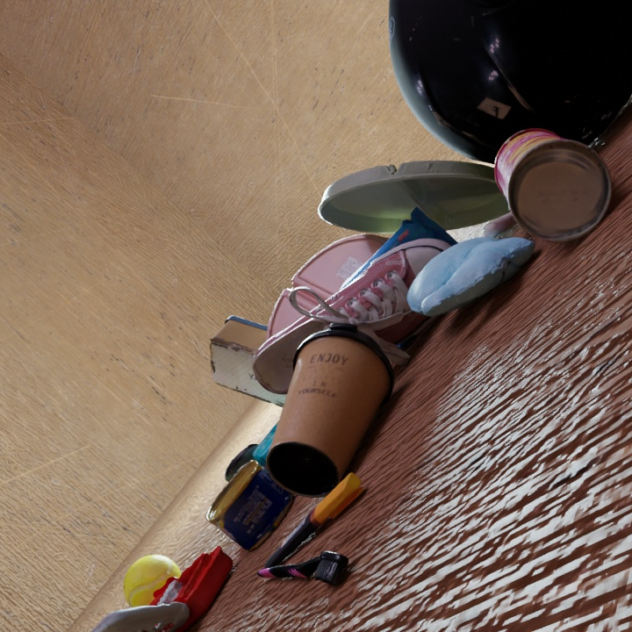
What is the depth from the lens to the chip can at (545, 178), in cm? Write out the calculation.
Edge pixels: (496, 183), (611, 184)
Actual size across the line of sight ≈ 9.1 cm
Size in pixels = √((611 − 496)² + (184 − 183)²) = 115 px
Focal length ≈ 810 px
Depth = focal length × actual size / size in pixels = 810 × 9.1 / 115 = 64.1 cm
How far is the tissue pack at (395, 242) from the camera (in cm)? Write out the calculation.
Edge pixels: (419, 208), (342, 287)
Actual size across the line of sight ≈ 12.0 cm
Size in pixels = √((419 − 342)² + (287 − 208)²) = 110 px
Depth = focal length × actual size / size in pixels = 810 × 12.0 / 110 = 88.4 cm
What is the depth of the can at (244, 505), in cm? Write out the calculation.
Edge pixels: (272, 479), (226, 535)
Actual size across the line of sight ≈ 7.2 cm
Size in pixels = √((272 − 226)² + (535 − 479)²) = 72 px
Depth = focal length × actual size / size in pixels = 810 × 7.2 / 72 = 81.0 cm
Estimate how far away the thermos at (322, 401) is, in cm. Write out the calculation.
Edge pixels: (365, 332), (281, 486)
Actual size across the line of sight ≈ 14.7 cm
Size in pixels = √((365 − 281)² + (486 − 332)²) = 175 px
Depth = focal length × actual size / size in pixels = 810 × 14.7 / 175 = 68.0 cm
